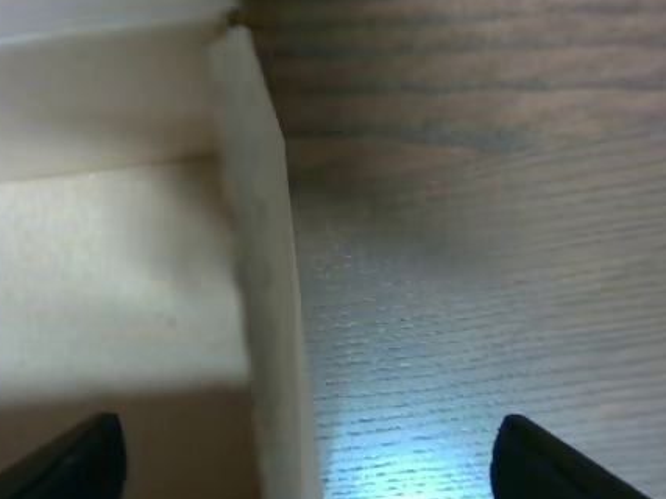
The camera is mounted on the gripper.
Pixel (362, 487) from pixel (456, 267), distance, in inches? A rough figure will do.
Around 3 in.
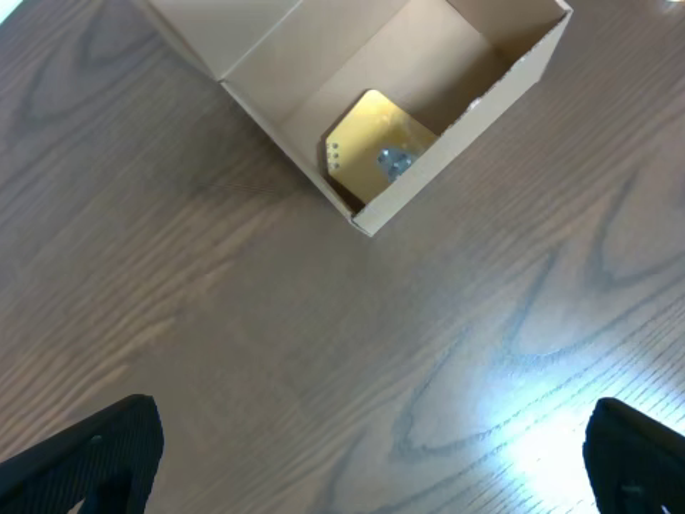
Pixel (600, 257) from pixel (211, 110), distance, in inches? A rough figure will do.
Around 14 in.
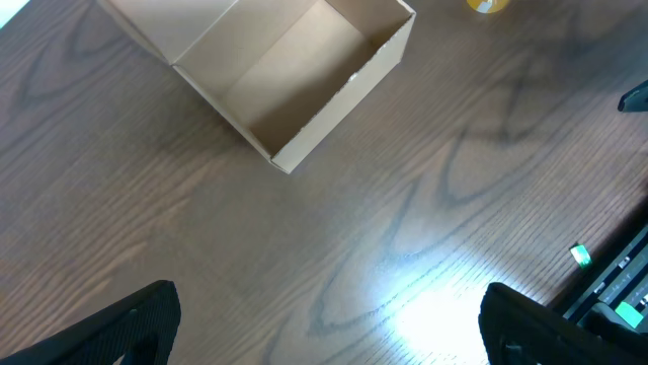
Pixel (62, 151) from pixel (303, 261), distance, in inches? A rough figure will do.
Around 13 in.
